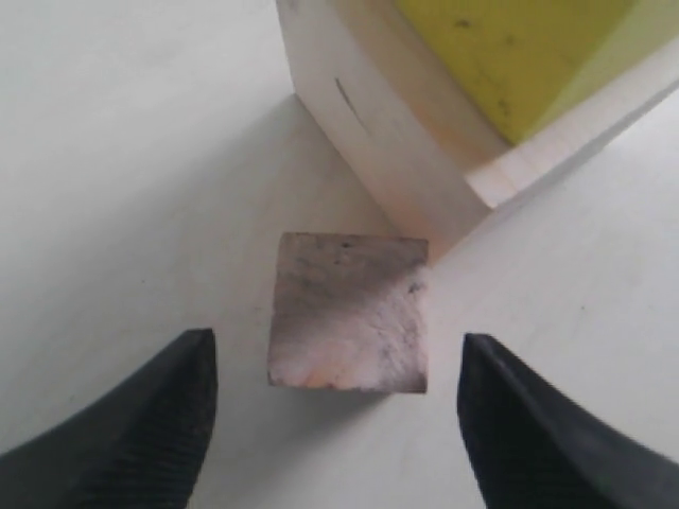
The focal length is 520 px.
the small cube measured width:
4cm
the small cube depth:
13cm
